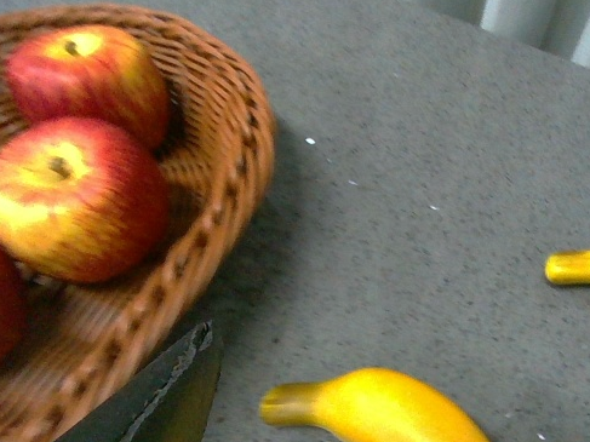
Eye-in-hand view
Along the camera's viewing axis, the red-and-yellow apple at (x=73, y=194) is 20 cm out.
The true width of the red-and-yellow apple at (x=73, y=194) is 7 cm.
